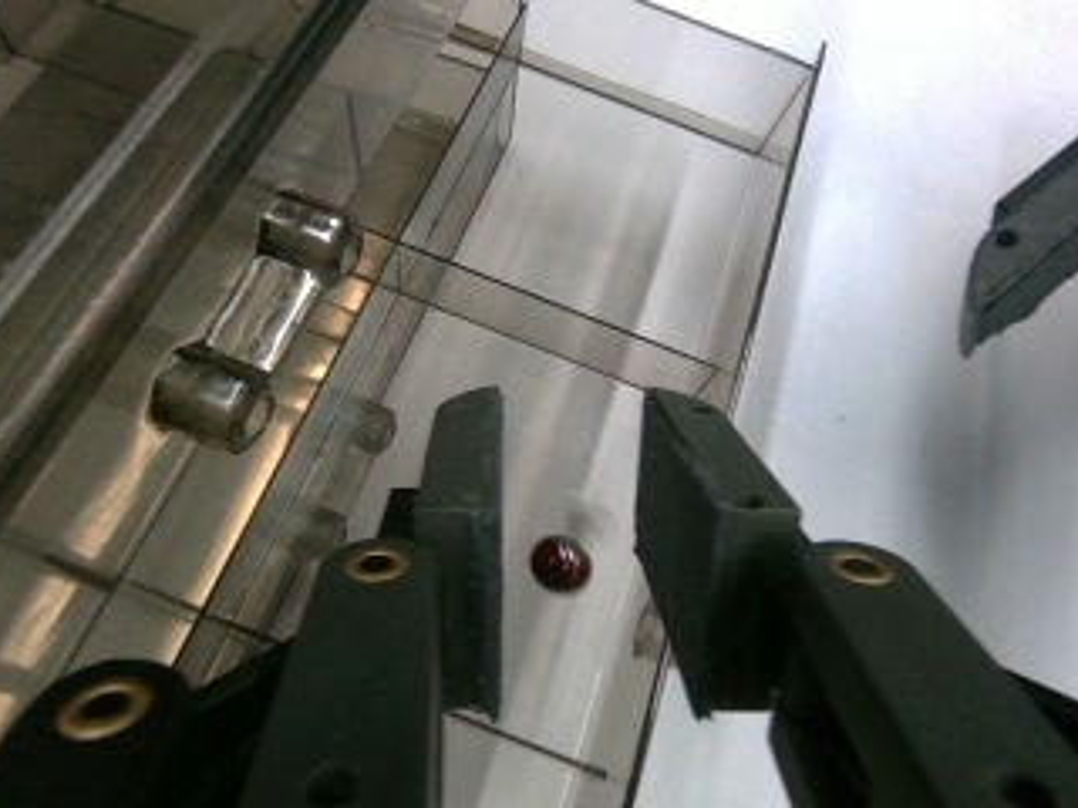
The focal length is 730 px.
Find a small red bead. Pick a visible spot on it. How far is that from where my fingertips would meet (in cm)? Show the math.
Where the fingertips would meet: at (571, 453), depth ≈ 11.4 cm
Small red bead: at (560, 563), depth ≈ 14.6 cm
Forward = object depth − fingertip depth = 14.6 − 11.4 = 3.2 cm
Right of the fingertips ≈ 0.1 cm
Down from the fingertips ≈ 2.4 cm
Distance = √(forward² + right² + down²) = √(3.2² + 0.1² + 2.4²) = 4.0 cm
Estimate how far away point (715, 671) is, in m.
0.076
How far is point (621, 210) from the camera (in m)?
0.209
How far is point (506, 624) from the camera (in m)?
0.163
